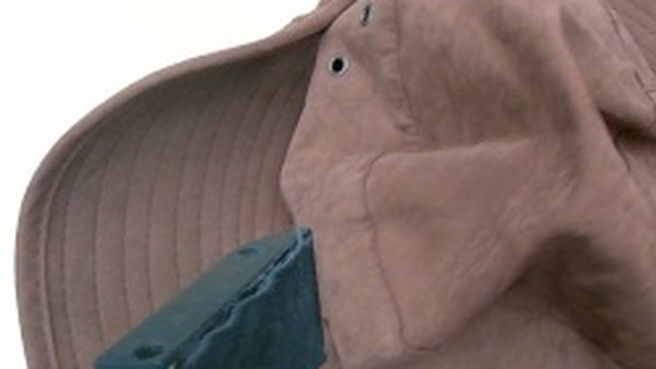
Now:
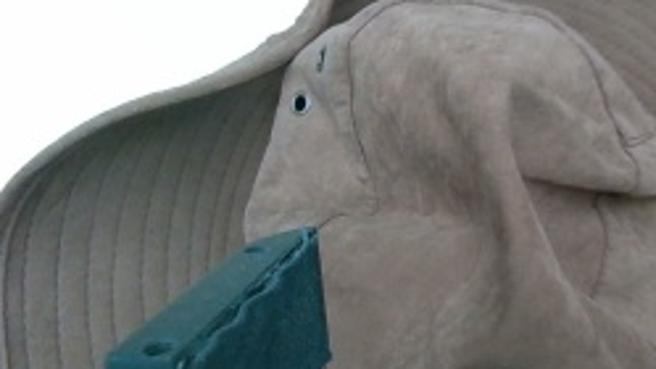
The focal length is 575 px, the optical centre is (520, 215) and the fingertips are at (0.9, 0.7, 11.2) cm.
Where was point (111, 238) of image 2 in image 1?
[146, 207]
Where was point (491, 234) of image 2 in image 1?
[551, 133]
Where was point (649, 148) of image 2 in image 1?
out of view
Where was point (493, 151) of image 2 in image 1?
[553, 56]
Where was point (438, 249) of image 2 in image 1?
[496, 160]
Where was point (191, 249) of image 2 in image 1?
[222, 219]
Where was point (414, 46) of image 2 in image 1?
out of view
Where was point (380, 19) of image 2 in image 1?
out of view
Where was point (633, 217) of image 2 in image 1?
[646, 162]
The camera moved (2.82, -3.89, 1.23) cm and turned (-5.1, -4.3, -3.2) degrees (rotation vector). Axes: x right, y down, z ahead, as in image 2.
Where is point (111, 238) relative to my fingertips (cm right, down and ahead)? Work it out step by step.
Match in image 1: (146, 207)
Lens distortion: small
Without the rotation = (146, 207) rotated by (5.1, 4.3, 3.2) degrees = (205, 138)
Parallax in y = 138 − 238 = -100 px
Pixels from centre = 138 − 215 = -77 px
Depth = (focal length × move down − pixels from centre × move ahead) / parallax = (575 × (-3.89) − (-77) × 1.23) / (-100) = (-2236.75 − (-94.71)) / (-100) = -2142.04 / (-100) = 21.4 cm
Right of the camera ≈ -15.4 cm
Down from the camera ≈ 0.9 cm
From the fingertips = (right, down, depth) − fingertips = (-15.4, 0.9, 21.4) − (0.9, 0.7, 11.2) = (-16.3, 0.2, 10.2) cm
Would the fingertips close on that exact spot? no
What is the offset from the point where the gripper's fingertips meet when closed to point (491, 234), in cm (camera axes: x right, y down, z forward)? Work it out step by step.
Match in image 1: (551, 133)
Lens distortion: small
Without the rotation = (551, 133) rotated by (5.1, 4.3, 3.2) degrees = (602, 82)
Parallax in y = 82 − 234 = -152 px
Pixels from centre = 82 − 215 = -133 px
Depth = (focal length × move down − pixels from centre × move ahead) / parallax = (575 × (-3.89) − (-133) × 1.23) / (-152) = (-2236.75 − (-163.59)) / (-152) = -2073.16 / (-152) = 13.6 cm
Right of the camera = (x − centre x) × depth / focal length = (491 − 520) × 13.6 / 575 = -0.7 cm
Down from the camera = (y − centre y) × depth / focal length = (234 − 215) × 13.6 / 575 = 0.4 cm
From the fingertips = (right, down, depth) − fingertips = (-0.7, 0.4, 13.6) − (0.9, 0.7, 11.2) = (-1.6, -0.3, 2.4) cm
Would the fingertips close on that exact spot? no
